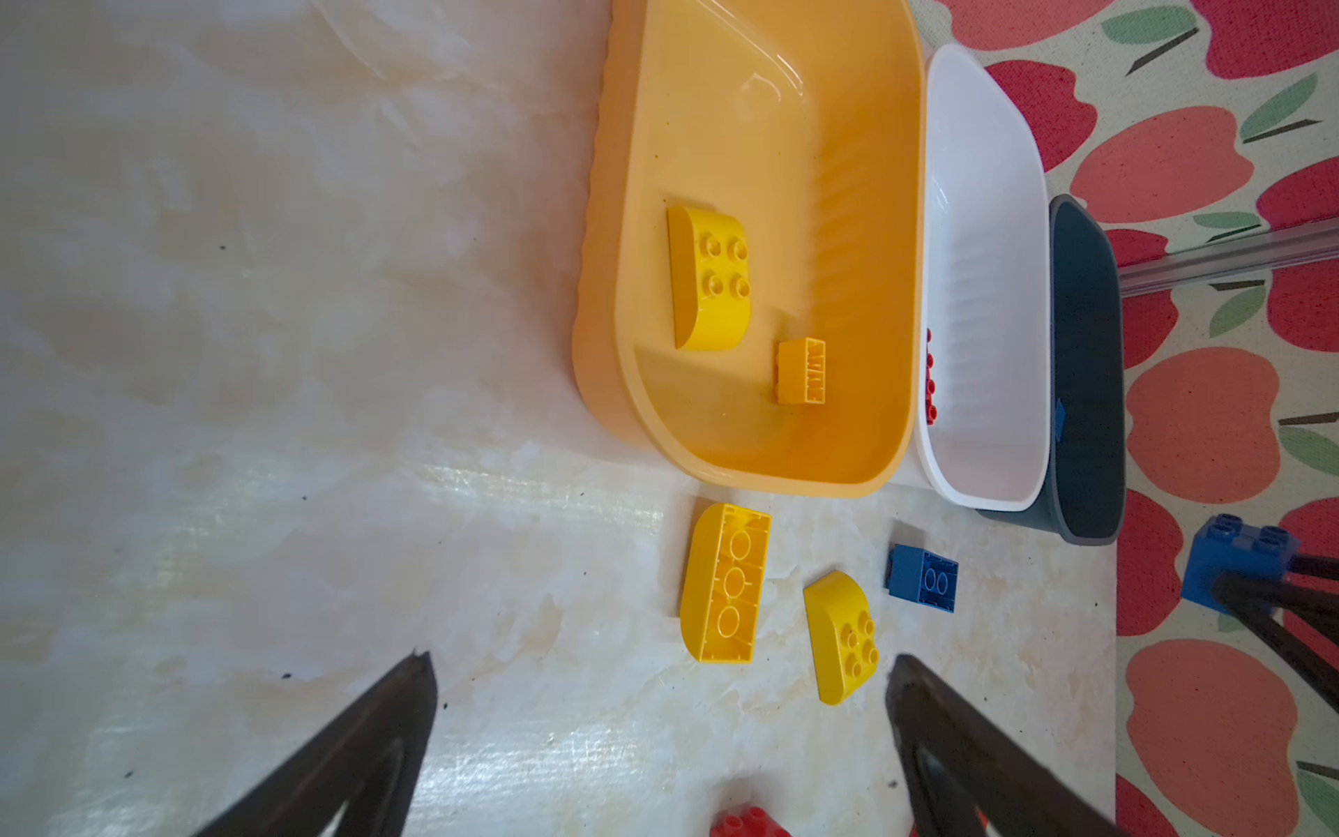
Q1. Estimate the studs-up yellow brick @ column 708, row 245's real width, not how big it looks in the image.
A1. My estimate is 3.7 centimetres.

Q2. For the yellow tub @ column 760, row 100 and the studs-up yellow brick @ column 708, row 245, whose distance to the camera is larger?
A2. The yellow tub.

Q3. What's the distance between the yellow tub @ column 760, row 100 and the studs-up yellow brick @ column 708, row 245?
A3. I get 11.5 centimetres.

